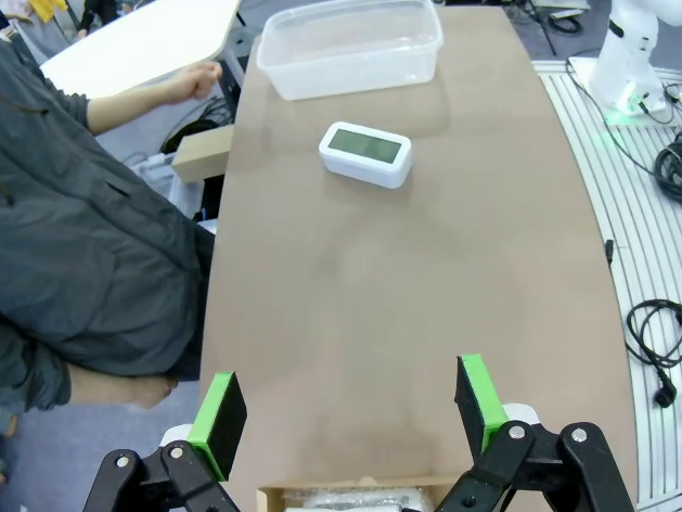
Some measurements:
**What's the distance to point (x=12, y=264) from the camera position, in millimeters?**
About 386 millimeters

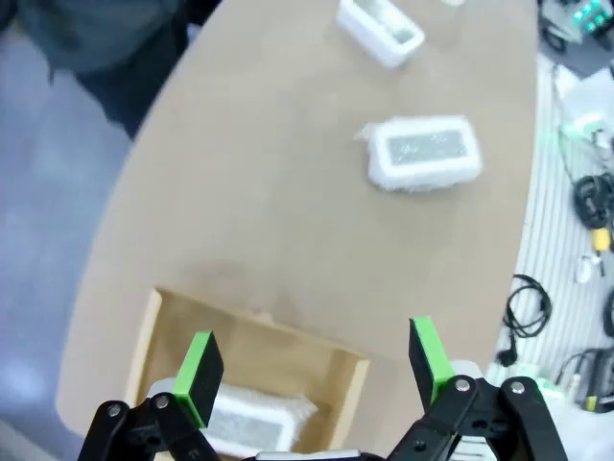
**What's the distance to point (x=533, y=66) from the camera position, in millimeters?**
About 558 millimeters

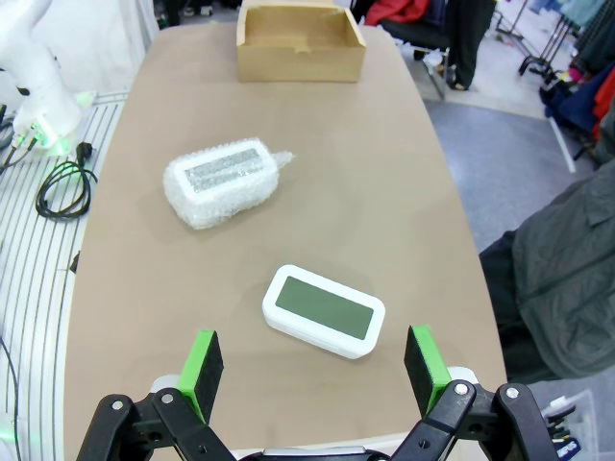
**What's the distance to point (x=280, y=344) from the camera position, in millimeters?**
About 411 millimeters

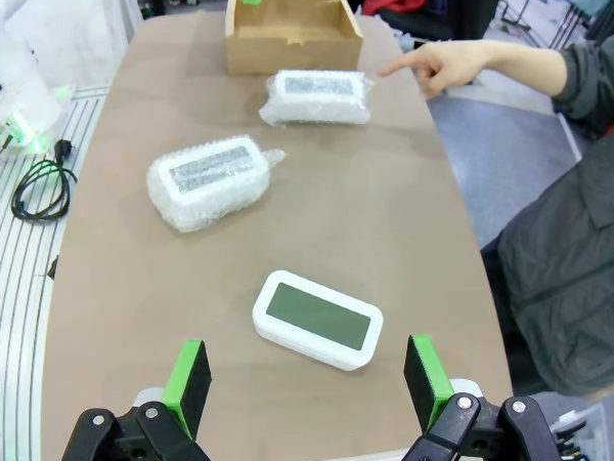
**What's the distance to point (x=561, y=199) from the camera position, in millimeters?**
About 504 millimeters

